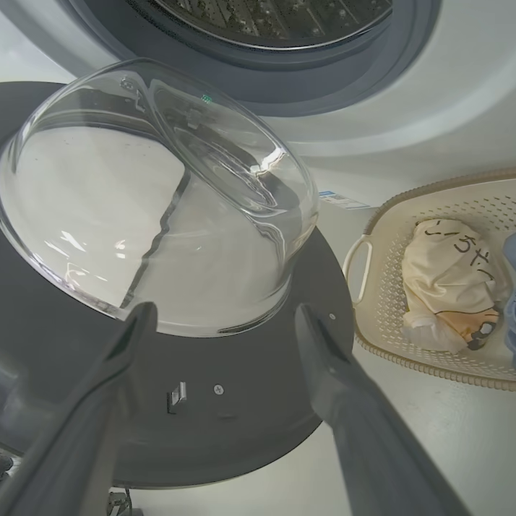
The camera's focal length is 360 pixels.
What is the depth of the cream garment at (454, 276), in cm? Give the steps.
True span ≈ 18.3 cm
Endpoints: (453, 219), (457, 353)
Span in the image = sqrt((457 - 453)^2 + (353 - 219)^2) = 134 px
Distance = focal length * true span / span in the image = 360 * 18.3 / 134 = 49.2 cm
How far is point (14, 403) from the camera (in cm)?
19.8
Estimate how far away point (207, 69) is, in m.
0.445
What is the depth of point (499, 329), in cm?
45.5
